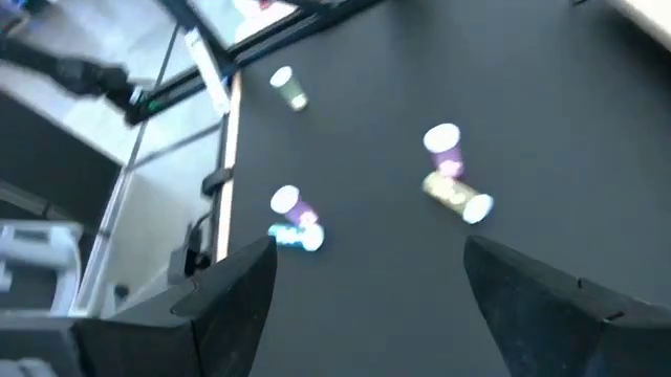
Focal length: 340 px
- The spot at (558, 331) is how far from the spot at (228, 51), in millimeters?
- 698 mm
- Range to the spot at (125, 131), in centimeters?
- 276.6 cm
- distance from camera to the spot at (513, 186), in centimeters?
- 32.4 cm
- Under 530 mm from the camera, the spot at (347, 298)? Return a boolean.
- true
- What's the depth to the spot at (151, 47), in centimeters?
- 320.2 cm
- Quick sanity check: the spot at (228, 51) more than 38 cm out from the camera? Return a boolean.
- true
